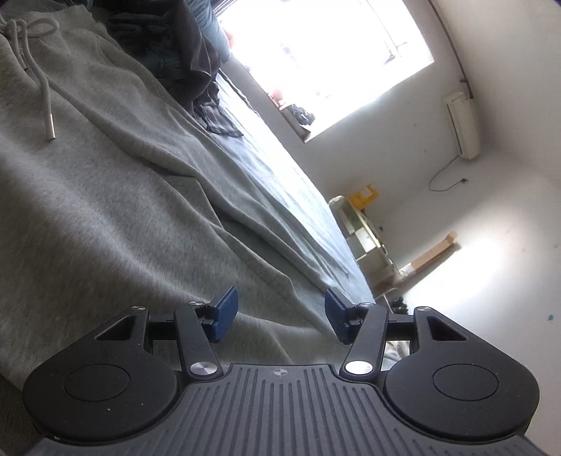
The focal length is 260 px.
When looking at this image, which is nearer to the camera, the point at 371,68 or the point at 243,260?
the point at 243,260

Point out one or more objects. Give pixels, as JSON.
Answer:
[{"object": "bright window", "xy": [316, 52]}, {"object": "white drawstring", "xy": [47, 96]}]

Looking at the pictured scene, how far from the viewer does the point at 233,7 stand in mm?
1571

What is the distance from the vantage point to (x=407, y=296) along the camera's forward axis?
202.0 centimetres

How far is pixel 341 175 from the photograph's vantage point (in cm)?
247.1

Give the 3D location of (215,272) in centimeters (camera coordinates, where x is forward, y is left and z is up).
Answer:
(20.9, 5.4, -3.3)

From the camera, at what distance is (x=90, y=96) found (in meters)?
0.174

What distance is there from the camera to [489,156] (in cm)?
223.5

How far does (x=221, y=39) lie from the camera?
0.990 meters

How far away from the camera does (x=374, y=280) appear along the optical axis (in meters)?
2.149

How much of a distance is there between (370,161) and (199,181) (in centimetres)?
245.2

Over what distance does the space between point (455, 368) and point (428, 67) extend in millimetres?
2872

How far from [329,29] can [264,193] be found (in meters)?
2.611

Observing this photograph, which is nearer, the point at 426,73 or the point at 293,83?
the point at 426,73

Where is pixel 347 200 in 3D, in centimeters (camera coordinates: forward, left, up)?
(253.5, -64.3, 31.4)

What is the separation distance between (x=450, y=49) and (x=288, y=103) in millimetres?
1865

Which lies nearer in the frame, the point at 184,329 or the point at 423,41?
the point at 184,329

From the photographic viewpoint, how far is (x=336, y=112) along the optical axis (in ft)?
7.668
